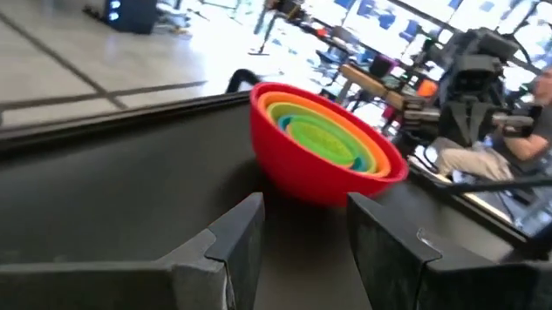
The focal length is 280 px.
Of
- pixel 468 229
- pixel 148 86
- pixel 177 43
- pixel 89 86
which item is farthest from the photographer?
pixel 177 43

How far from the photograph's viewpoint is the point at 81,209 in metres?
0.256

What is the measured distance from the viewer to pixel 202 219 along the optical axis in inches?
12.08

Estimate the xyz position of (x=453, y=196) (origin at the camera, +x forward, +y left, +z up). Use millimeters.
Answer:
(690, -442, -103)

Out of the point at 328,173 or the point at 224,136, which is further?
the point at 224,136

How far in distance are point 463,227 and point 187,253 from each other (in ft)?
2.201

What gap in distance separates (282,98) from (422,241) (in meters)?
0.416

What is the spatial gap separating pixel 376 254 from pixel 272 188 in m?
0.329

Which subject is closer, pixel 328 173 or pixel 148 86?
pixel 328 173

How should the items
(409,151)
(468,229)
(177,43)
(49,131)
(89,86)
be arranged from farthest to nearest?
(177,43) > (89,86) > (409,151) > (468,229) > (49,131)

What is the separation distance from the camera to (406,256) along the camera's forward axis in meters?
0.063

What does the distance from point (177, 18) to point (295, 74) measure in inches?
53.68

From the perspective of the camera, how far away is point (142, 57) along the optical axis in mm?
2240

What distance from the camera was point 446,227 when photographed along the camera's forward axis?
545 mm

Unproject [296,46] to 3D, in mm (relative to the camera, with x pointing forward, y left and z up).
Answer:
(3489, -247, 1340)

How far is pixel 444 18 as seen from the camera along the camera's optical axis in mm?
3216

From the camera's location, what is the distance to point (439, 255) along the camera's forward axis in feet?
0.195

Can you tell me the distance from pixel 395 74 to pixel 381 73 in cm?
16.7

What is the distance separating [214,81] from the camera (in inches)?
94.18

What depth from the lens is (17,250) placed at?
209 millimetres

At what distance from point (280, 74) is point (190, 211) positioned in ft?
9.790

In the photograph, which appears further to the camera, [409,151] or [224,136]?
[409,151]

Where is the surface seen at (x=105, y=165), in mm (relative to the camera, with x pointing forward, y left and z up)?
(308, 187, -12)
